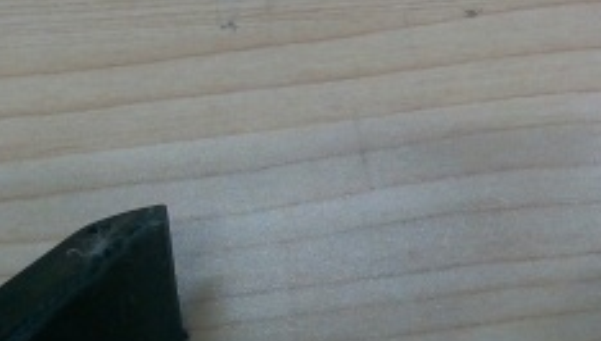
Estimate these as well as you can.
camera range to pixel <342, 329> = 9.5 cm
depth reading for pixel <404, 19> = 12.7 cm
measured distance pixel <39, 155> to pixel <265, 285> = 5.6 cm
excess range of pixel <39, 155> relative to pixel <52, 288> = 5.5 cm
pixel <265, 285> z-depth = 10.1 cm
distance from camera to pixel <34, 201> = 11.7 cm
